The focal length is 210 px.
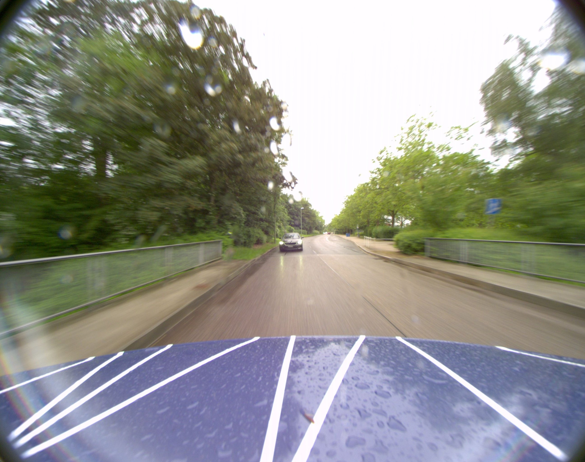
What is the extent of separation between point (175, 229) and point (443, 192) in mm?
13702

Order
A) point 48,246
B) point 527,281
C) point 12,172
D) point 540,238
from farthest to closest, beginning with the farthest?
point 12,172 > point 48,246 > point 540,238 > point 527,281

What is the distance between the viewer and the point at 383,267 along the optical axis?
1051 cm

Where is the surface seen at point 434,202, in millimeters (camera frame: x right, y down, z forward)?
(6561, -1426, 9586)

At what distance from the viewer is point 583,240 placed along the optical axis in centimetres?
693

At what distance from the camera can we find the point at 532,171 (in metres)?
12.8

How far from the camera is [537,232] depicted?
8.75 meters

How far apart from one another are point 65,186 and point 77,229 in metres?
4.40

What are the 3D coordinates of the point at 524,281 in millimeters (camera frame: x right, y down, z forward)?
(7535, 1568, 6715)

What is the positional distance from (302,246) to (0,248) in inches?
611

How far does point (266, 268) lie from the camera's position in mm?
9570

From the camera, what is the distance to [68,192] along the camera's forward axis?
44.8 ft

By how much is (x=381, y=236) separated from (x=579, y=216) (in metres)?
24.8

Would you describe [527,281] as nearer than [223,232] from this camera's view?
Yes

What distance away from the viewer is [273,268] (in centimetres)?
950

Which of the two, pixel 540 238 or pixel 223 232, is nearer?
pixel 540 238

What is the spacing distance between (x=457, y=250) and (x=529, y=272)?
9.36 ft

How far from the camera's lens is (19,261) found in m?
9.62

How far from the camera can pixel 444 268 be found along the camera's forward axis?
904 cm

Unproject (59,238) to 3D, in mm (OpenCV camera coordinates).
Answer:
(-12950, 283, 11339)

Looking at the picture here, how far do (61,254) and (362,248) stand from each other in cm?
2282

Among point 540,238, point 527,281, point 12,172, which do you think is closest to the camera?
point 527,281

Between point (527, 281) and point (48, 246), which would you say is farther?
point (48, 246)
